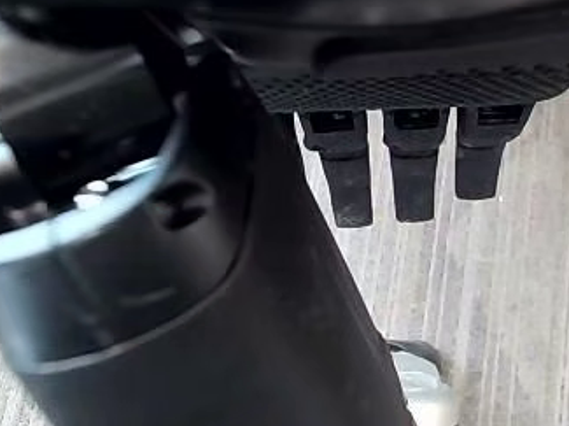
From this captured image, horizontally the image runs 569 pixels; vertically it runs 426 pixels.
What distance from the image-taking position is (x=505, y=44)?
0.201ft

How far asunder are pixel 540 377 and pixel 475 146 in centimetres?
52.5

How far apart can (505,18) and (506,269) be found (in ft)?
1.921

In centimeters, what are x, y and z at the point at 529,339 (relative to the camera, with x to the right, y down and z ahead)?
(27.6, 14.5, 57.2)

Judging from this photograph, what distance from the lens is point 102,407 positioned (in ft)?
0.210

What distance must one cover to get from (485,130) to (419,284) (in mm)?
514

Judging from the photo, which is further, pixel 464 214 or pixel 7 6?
pixel 464 214

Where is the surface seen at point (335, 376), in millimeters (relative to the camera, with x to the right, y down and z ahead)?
(8, 23, 79)

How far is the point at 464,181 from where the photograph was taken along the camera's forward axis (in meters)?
0.172

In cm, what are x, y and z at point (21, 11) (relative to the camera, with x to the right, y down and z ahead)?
(-2.5, -2.0, 5.6)

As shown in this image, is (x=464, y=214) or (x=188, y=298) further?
(x=464, y=214)

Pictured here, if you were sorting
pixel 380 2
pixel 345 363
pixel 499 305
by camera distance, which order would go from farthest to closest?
pixel 499 305, pixel 345 363, pixel 380 2

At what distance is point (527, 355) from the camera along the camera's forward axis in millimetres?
571

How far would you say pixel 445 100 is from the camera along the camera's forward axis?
0.270 ft

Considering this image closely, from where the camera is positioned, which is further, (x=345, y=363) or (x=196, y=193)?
(x=345, y=363)

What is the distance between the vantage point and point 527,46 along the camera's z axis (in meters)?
0.062

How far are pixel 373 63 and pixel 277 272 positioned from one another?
29 millimetres

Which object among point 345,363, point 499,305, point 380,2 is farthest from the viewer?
point 499,305

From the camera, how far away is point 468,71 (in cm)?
7.0

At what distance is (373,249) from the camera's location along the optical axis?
2.086ft

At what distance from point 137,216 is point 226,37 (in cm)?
2.1

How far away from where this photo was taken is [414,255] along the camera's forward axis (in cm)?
62.0

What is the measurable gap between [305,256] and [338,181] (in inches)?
2.91
